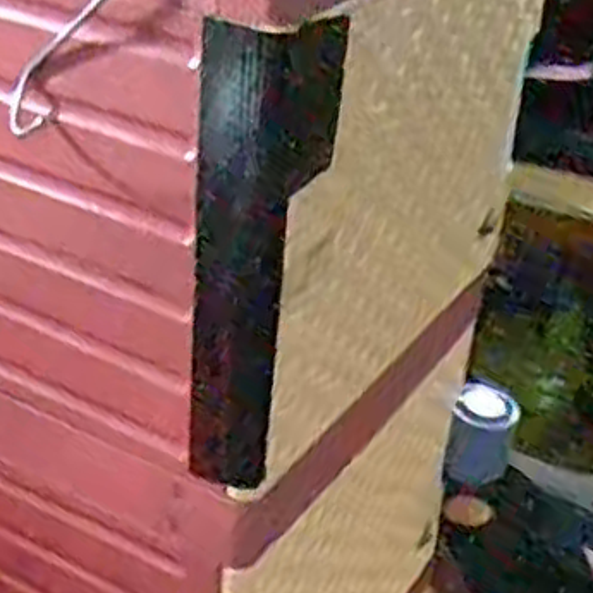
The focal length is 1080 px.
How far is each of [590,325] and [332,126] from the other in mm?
1632

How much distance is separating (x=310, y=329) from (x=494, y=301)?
150.1 cm

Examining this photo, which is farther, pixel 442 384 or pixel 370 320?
pixel 442 384

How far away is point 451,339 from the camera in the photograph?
764mm

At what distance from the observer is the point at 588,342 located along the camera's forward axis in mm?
2036

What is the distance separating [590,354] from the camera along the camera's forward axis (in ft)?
6.731

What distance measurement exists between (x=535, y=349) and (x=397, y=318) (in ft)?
4.759

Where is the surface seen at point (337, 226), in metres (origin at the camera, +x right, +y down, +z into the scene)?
(0.020, -0.035, 0.532)

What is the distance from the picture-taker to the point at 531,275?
2017 millimetres

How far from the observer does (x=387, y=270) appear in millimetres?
615

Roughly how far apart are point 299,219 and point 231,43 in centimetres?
9.0

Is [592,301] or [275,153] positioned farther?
[592,301]

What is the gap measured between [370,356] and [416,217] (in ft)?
0.284

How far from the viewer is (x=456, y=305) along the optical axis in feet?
2.460

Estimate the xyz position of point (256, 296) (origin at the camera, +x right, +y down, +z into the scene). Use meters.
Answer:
(-0.019, 0.000, 0.504)

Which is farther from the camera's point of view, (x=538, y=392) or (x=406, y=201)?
(x=538, y=392)

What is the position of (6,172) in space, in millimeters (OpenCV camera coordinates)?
(-230, -98, 840)

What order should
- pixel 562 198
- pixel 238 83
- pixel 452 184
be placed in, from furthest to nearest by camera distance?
pixel 562 198
pixel 452 184
pixel 238 83

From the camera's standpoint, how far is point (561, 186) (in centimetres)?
196.8

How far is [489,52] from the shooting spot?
647 millimetres

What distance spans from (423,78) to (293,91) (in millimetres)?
141

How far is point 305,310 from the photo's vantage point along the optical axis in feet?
1.735

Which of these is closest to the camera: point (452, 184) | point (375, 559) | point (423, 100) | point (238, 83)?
point (238, 83)
